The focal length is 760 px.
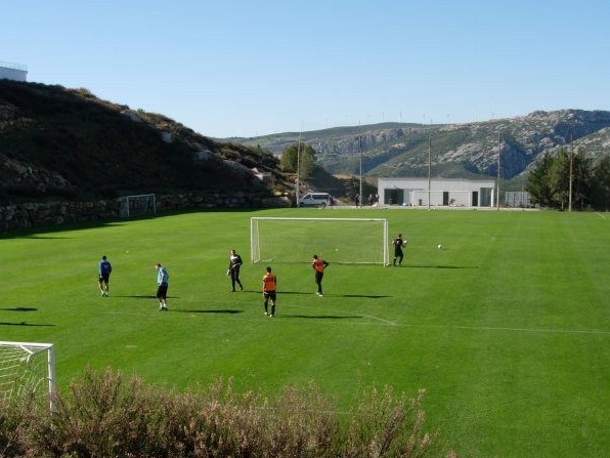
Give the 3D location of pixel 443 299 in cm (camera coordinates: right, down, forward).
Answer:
(482, 246, 2674)

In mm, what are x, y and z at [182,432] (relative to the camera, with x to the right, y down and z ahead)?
(-1432, 2385, 8855)

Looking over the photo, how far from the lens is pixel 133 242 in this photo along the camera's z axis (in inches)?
1711

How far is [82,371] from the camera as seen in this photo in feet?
55.8

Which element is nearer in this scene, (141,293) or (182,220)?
(141,293)

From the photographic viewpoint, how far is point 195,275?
31915mm

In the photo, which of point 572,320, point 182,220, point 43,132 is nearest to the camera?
point 572,320

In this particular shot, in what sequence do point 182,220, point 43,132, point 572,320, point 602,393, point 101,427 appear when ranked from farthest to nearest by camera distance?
point 43,132 > point 182,220 > point 572,320 > point 602,393 > point 101,427

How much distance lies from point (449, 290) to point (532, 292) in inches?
118

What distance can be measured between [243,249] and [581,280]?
17.2 m

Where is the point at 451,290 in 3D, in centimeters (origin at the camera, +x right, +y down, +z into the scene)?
(545, 229, 2858)

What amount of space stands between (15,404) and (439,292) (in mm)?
20249

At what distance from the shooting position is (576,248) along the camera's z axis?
42.2 metres

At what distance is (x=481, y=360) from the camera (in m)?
18.9

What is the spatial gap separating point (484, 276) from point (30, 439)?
25402 mm

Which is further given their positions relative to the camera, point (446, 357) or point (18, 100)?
point (18, 100)

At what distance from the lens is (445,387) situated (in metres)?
16.5

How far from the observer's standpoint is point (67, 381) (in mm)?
16159

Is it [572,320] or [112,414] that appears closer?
[112,414]

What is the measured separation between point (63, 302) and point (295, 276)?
33.8 feet

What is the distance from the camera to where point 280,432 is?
860 cm

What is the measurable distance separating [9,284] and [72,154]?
152 feet

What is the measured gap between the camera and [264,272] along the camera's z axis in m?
33.0
